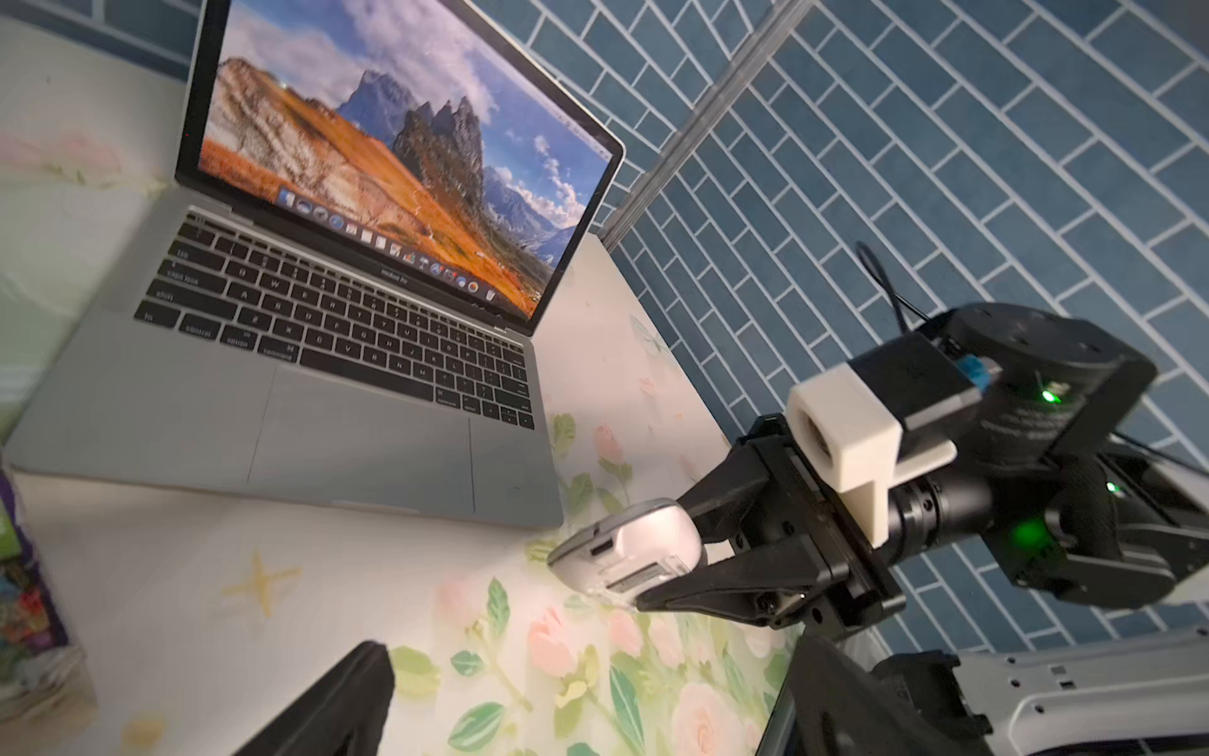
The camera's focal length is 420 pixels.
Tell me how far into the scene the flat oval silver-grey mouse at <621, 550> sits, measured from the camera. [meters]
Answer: 0.174 meters
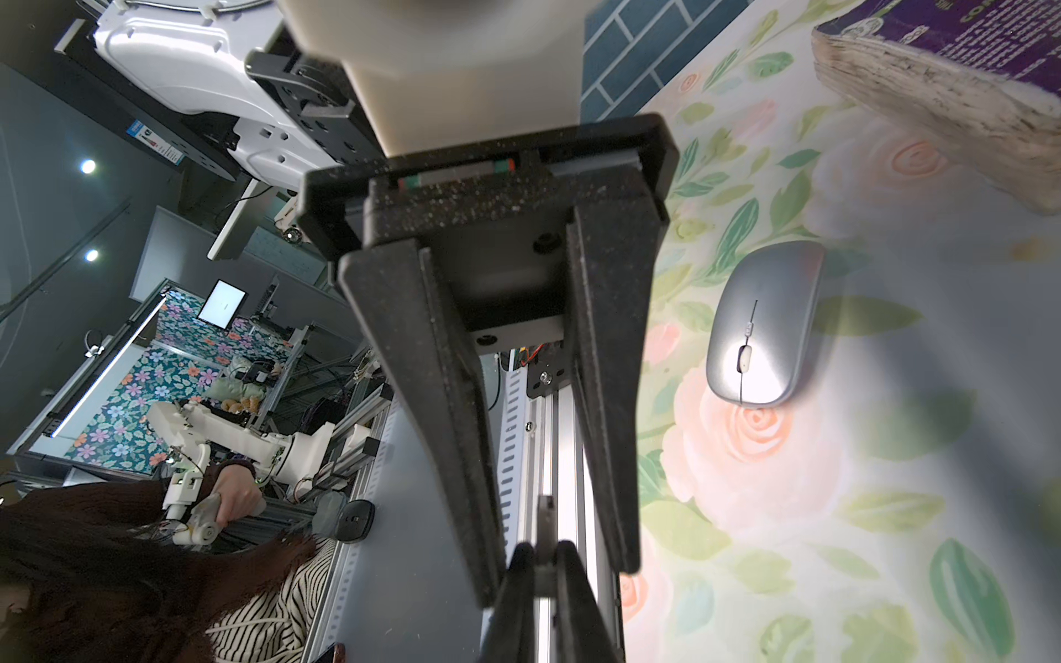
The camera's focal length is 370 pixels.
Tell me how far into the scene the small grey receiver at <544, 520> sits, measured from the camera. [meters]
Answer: 0.096 meters
